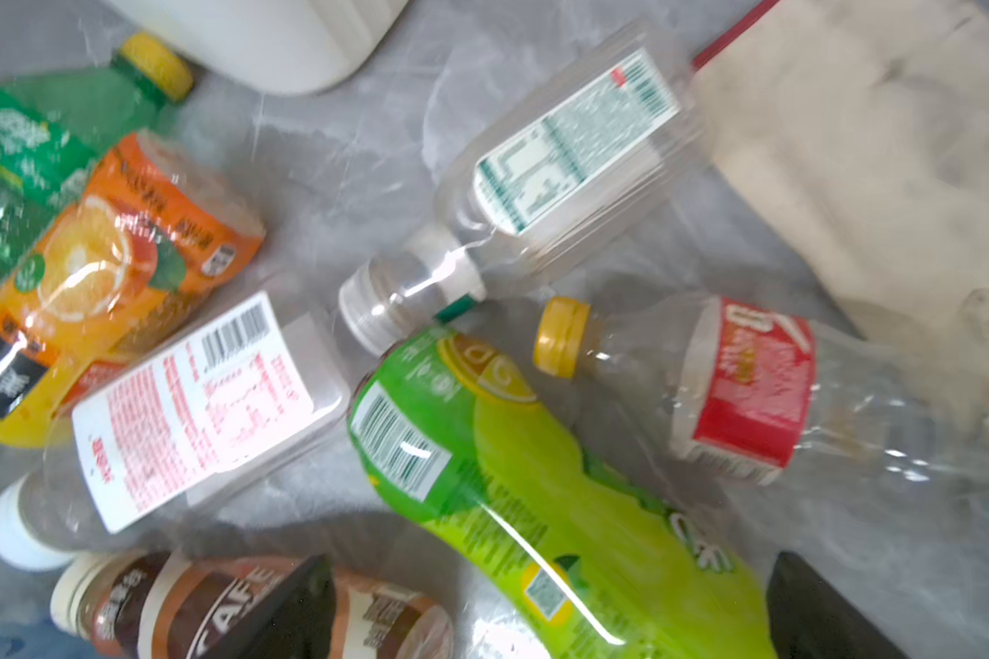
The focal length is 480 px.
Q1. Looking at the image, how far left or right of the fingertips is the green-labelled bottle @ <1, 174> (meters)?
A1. 0.232 meters left, roughly.

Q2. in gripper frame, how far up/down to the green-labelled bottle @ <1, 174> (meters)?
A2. It's 0.042 meters up in the gripper's frame.

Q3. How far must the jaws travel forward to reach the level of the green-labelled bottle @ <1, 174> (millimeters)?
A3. Approximately 151 millimeters.

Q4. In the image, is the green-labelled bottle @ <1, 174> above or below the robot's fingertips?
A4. The green-labelled bottle @ <1, 174> appears above the robot's fingertips in the image.

